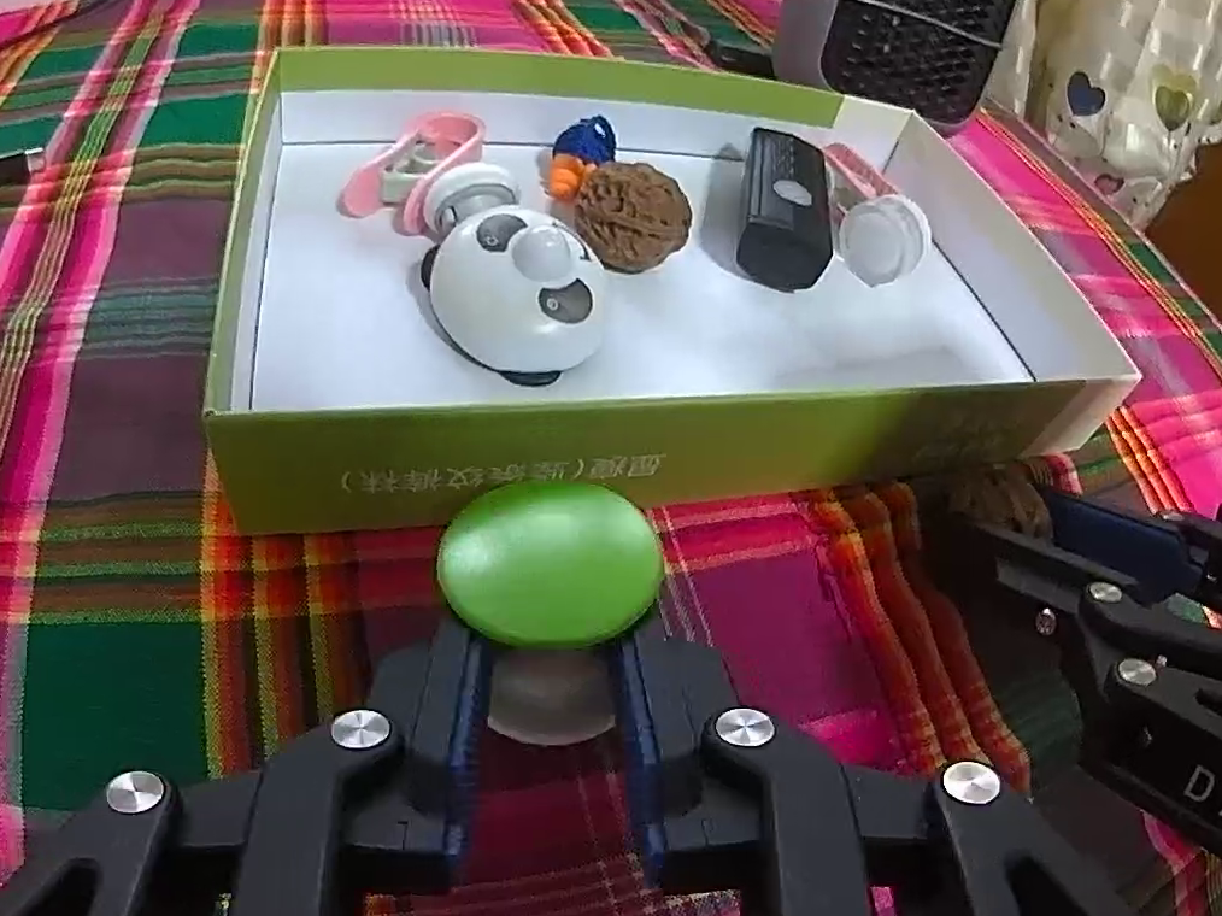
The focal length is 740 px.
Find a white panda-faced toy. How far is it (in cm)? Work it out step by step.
Position in the image: (517, 287)
Endpoints: (450, 339), (556, 220)
Apparent span = √((556 − 450)² + (339 − 220)²) = 159 px
True span ≈ 3.7 cm
Distance from the camera = focal length × true span / apparent span = 740 × 3.7 / 159 = 17.2 cm
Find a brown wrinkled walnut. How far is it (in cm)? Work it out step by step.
Position in the image: (630, 210)
Endpoints: (595, 166), (665, 257)
Apparent span = √((665 − 595)² + (257 − 166)²) = 115 px
True span ≈ 3.1 cm
Distance from the camera = focal length × true span / apparent span = 740 × 3.1 / 115 = 19.9 cm
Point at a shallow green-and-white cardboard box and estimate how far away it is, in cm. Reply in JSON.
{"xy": [342, 411], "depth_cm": 11.1}
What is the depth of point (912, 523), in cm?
16.1
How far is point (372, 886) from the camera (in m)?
0.065
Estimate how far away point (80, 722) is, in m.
0.103
